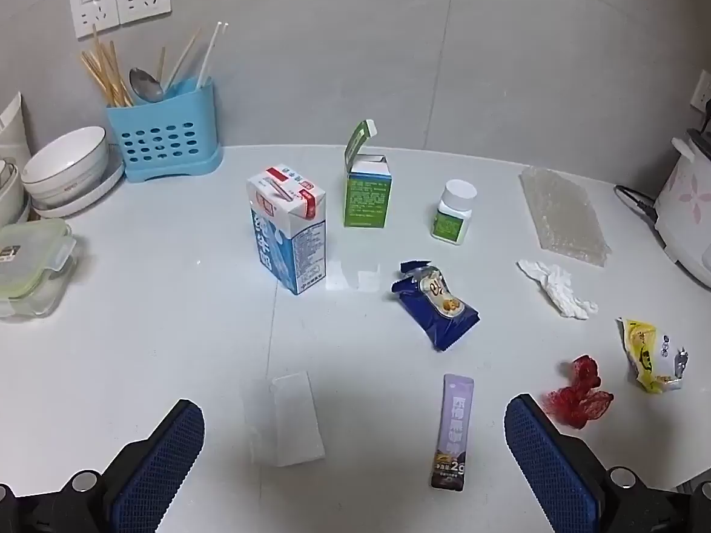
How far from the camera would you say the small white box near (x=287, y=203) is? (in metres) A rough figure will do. ~0.28 m.
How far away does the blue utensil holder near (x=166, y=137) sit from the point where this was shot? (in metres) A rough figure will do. ~0.43 m.
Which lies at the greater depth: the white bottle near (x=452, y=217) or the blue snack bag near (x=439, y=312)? The white bottle.
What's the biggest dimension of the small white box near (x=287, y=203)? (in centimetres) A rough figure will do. ~12 cm.
